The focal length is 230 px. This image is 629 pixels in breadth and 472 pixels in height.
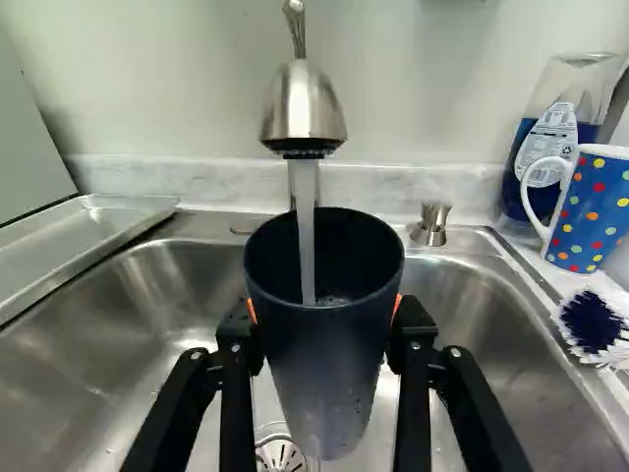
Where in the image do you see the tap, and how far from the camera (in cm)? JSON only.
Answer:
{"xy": [302, 103], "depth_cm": 12.4}

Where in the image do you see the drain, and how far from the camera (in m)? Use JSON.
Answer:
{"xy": [282, 456], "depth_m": 0.313}

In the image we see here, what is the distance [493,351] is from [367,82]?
41.4 centimetres

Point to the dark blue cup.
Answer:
(324,364)

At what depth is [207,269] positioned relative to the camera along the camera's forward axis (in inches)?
15.36

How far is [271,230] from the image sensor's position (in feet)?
0.436

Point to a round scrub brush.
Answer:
(594, 322)

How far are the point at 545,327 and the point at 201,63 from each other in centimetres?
58.0

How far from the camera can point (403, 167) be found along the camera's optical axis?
40.0 centimetres

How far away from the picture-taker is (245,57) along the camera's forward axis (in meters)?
0.365

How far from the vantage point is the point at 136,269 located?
1.162 feet

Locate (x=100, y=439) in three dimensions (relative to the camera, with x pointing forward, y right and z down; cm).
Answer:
(30.3, -30.1, 26.1)

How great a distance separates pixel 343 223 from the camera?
0.150m

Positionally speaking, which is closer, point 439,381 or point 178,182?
point 439,381

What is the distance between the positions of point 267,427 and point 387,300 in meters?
0.358

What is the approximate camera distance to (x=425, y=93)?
36.0 cm

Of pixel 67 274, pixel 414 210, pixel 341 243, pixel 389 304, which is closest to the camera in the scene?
pixel 389 304

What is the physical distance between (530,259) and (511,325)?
0.390ft

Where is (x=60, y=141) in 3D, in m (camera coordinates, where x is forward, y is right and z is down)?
(0.476, -0.555, -0.221)

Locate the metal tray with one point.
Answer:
(83, 242)

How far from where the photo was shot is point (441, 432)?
1.038ft

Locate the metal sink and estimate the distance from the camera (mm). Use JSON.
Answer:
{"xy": [471, 306], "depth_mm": 307}

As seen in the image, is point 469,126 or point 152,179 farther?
point 152,179
